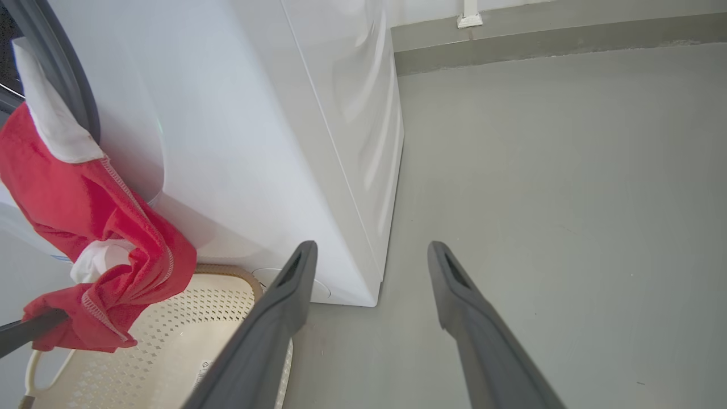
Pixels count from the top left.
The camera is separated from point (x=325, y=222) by 10 inches.
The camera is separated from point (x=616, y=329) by 12 inches.
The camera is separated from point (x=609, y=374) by 11 inches.
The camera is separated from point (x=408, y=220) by 18 inches.
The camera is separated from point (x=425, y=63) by 29 inches.
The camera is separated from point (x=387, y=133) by 17 inches.
